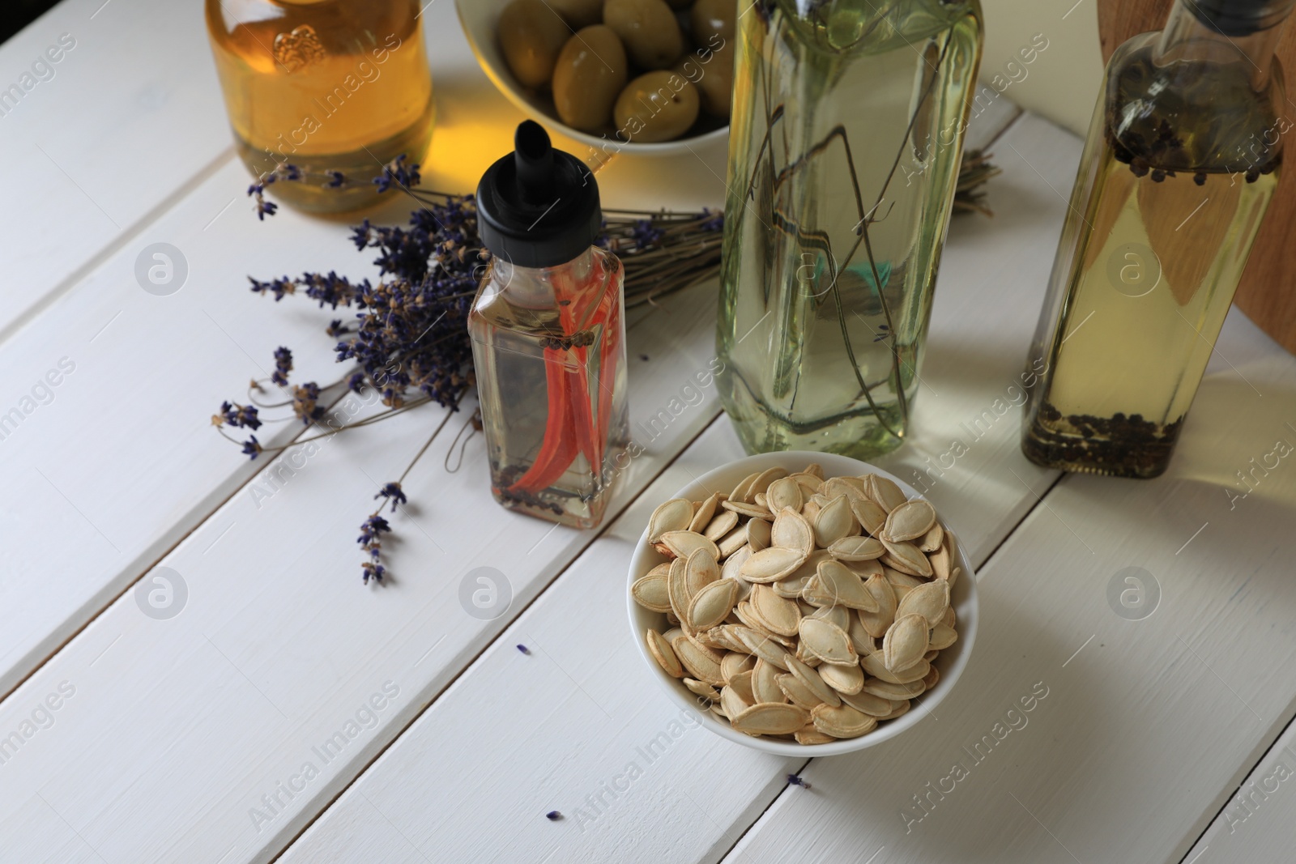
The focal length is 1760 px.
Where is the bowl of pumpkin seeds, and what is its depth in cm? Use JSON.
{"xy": [803, 602], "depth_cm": 51.3}
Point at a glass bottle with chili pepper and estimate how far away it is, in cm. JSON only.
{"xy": [550, 334], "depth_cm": 52.2}
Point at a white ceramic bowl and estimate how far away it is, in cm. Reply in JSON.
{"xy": [790, 747], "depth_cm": 49.4}
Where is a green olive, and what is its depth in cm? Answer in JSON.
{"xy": [590, 78], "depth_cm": 61.3}
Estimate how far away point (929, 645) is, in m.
0.504
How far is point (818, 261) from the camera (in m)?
0.523
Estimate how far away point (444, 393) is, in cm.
58.4
